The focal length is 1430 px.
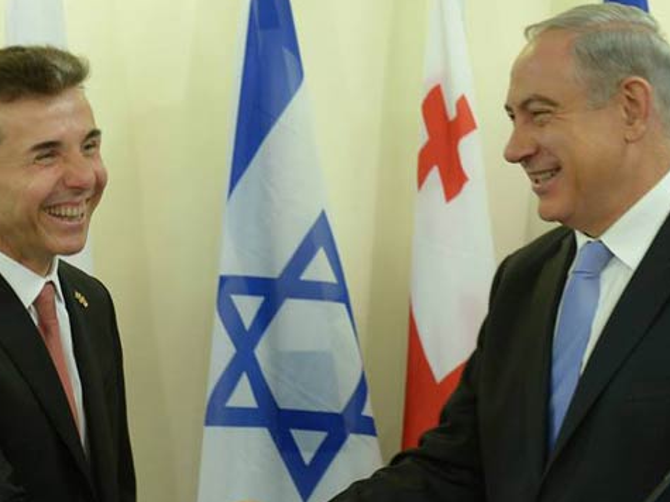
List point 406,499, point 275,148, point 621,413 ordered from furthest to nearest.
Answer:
point 275,148 > point 406,499 > point 621,413

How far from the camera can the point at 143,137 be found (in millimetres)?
3864

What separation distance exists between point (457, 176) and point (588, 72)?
1.06 metres

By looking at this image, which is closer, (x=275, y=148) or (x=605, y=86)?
(x=605, y=86)

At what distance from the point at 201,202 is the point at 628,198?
5.35 feet

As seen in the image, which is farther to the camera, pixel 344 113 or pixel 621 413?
pixel 344 113

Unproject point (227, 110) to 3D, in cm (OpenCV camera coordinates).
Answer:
(-29, -38, 387)

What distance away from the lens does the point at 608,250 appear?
2503mm

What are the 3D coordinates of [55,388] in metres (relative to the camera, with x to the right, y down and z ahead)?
(-0.47, 0.23, 2.43)

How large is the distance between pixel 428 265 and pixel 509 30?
2.50 feet

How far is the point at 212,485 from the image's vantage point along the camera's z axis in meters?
3.52

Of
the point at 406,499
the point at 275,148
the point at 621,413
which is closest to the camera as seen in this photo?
the point at 621,413

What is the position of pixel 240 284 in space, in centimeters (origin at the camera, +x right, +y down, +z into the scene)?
(-23, 8, 353)

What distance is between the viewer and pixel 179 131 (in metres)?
3.86

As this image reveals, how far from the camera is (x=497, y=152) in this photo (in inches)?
153

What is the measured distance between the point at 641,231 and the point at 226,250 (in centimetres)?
133

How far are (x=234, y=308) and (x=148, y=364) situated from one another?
50 centimetres

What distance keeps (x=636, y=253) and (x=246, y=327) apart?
130 centimetres

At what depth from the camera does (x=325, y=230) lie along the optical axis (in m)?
3.55

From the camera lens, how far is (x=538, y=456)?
247 centimetres

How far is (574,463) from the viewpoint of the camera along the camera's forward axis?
2.39m

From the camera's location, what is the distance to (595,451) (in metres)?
2.37
